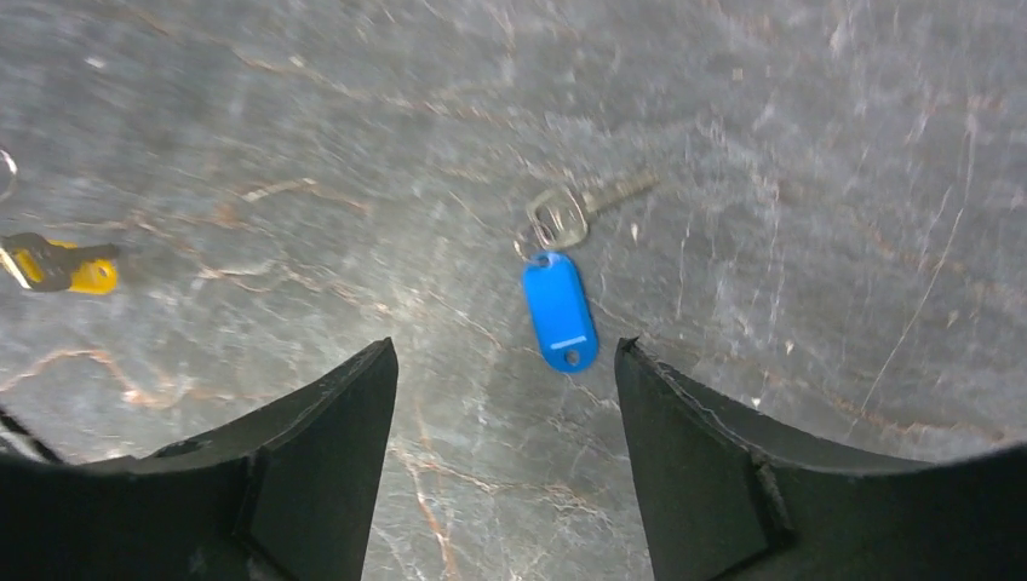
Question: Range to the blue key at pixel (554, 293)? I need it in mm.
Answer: Approx. 207 millimeters.

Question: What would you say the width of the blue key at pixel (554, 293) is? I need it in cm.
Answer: Approx. 2.2 centimeters.

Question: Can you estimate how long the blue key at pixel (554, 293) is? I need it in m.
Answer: Approx. 0.049 meters.

